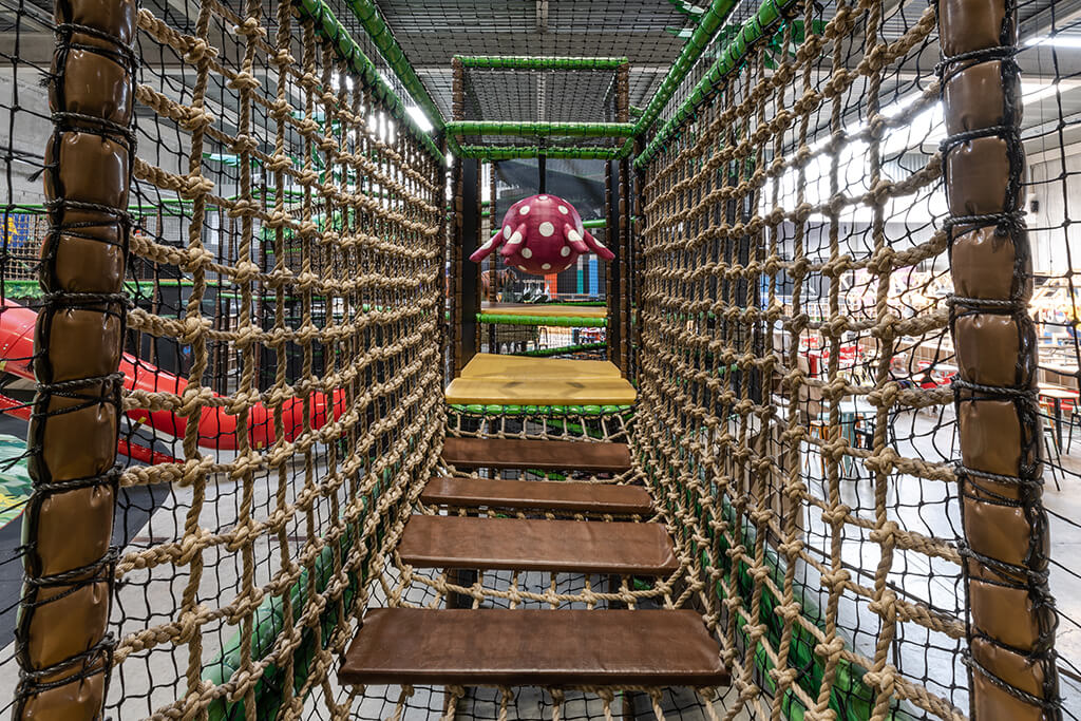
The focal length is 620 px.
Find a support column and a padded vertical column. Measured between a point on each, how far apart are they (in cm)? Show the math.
Support column: pixel (624, 225), depth ≈ 385.0 cm
Padded vertical column: pixel (456, 224), depth ≈ 384.8 cm
Offset across the image ≈ 103.3 cm
Depth offset = 385.0 - 384.8 = 0.2 cm
Distance = sqrt(offset across the image^2 + depth offset^2) = sqrt(103.3^2 + 0.2^2) = 103.3 cm
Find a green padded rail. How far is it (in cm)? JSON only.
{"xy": [539, 129], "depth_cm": 360.7}
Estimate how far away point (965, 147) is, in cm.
135.8
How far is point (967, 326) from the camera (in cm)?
136.7
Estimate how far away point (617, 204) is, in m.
3.929
